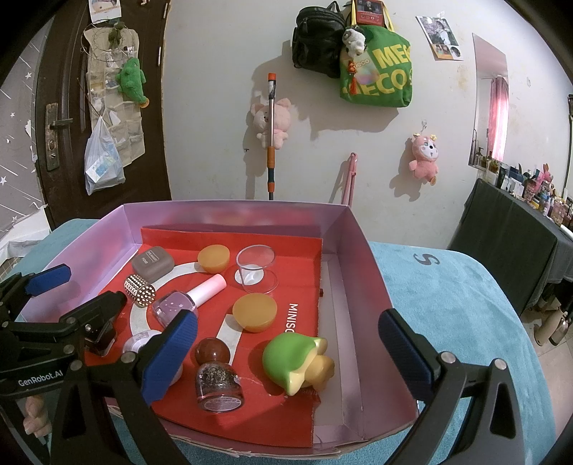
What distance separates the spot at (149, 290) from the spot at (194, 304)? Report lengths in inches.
~2.4 in
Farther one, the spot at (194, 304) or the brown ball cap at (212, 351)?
the spot at (194, 304)
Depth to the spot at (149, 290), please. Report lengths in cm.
~19.1 cm
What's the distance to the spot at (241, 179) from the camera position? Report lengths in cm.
~112.9 cm
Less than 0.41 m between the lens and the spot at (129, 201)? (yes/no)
no
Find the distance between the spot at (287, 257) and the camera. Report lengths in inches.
~10.1 in
